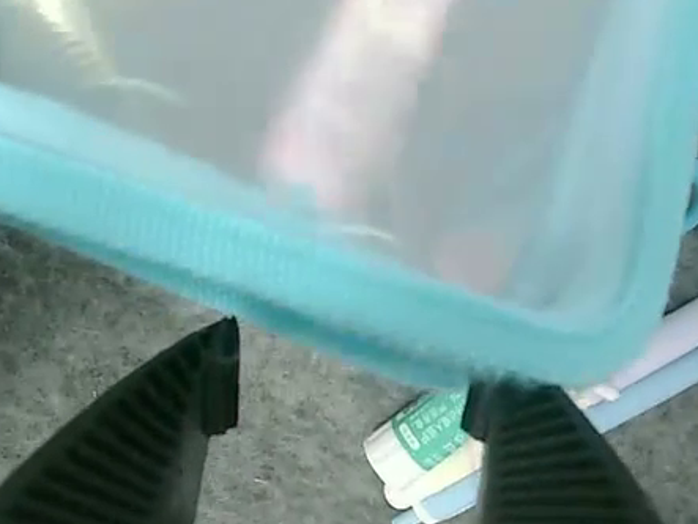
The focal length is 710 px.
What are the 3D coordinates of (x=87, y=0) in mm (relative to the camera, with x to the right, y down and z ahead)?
(-65, -65, 170)

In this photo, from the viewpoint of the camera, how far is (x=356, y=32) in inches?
7.42

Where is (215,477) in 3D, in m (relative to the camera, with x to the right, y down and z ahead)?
(-0.046, 0.074, 0.244)

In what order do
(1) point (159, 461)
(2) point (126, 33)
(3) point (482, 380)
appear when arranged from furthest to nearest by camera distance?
(2) point (126, 33)
(3) point (482, 380)
(1) point (159, 461)

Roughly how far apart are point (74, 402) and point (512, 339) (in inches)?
6.77

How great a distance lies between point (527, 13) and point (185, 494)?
15.1 cm

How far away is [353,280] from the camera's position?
0.118m

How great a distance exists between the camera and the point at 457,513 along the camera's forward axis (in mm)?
253

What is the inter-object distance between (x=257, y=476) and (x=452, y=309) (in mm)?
156

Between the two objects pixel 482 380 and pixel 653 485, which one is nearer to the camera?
pixel 482 380

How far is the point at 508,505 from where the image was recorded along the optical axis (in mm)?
88

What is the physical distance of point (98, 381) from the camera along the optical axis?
0.760 feet

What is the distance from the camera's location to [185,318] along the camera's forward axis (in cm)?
22.6

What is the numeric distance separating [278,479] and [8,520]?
0.175 m

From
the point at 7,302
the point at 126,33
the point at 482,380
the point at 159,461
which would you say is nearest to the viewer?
the point at 159,461

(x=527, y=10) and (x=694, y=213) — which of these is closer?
(x=527, y=10)

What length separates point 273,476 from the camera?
245mm

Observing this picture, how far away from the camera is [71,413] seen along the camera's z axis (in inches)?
9.24

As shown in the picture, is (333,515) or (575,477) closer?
(575,477)

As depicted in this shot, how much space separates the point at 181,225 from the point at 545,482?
2.66 inches

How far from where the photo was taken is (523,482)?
93 millimetres

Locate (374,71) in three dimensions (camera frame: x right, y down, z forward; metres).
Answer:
(0.007, -0.051, 0.190)

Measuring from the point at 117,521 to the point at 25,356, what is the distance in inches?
6.49
